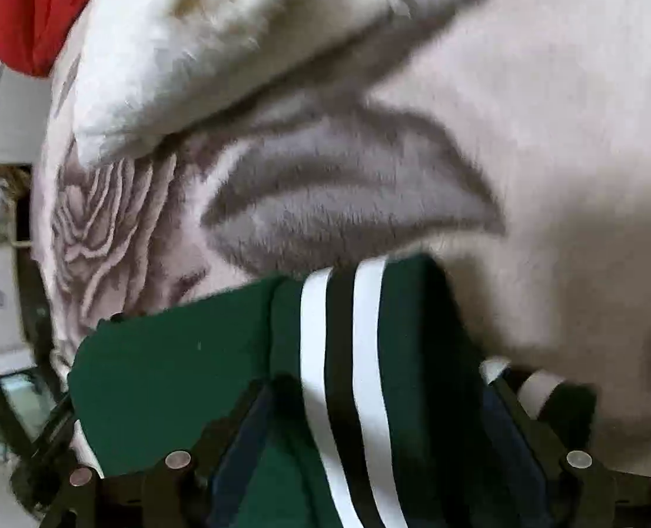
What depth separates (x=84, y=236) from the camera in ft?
1.29

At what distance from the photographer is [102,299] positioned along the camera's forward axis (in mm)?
358

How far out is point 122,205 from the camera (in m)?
0.32

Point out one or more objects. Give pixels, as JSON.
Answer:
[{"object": "garment", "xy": [333, 422]}]

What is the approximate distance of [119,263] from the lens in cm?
32.5

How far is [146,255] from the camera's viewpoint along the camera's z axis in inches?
11.71
